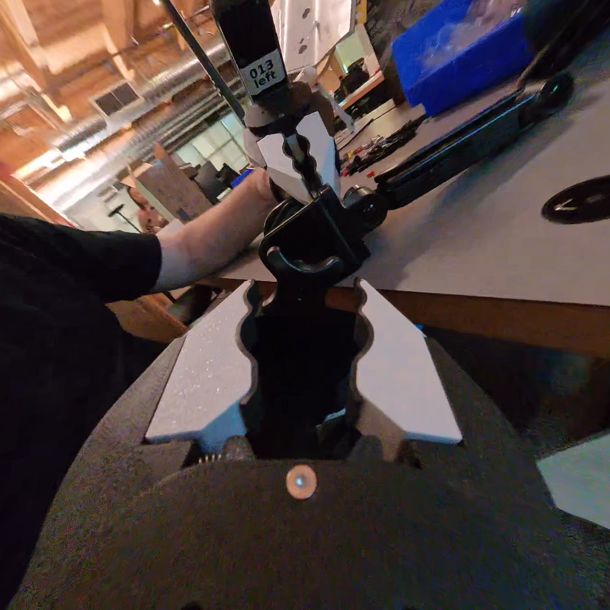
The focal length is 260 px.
<question>Pixel x=245, y=399 or pixel x=243, y=23: which one is nearer the camera?
a) pixel x=245, y=399
b) pixel x=243, y=23</question>
<answer>a</answer>
<question>need distance pixel x=243, y=23 to pixel x=19, y=85
a) 1072 cm
b) 2068 cm
c) 556 cm</question>
<answer>c</answer>
<question>Find the distance between pixel x=19, y=85 and the camera.
a) 337 cm
b) 616 cm</question>
<answer>a</answer>
<question>Find the depth of pixel x=529, y=15.
a) 19 cm
b) 34 cm
c) 11 cm
d) 6 cm</question>
<answer>a</answer>
<question>distance camera pixel x=512, y=373
a) 203 cm
b) 76 cm
c) 125 cm</question>
<answer>b</answer>
<question>What's the distance to pixel x=368, y=77 from the camera position?
a) 717 cm
b) 360 cm</question>
<answer>b</answer>
<question>Quick one: depth of pixel x=138, y=99?
a) 805 cm
b) 405 cm</question>
<answer>b</answer>
<question>How far apart, point to point, are pixel x=245, y=399 and pixel x=512, y=373?
a) 389 cm
b) 96 cm
c) 782 cm
d) 193 cm</question>
<answer>b</answer>
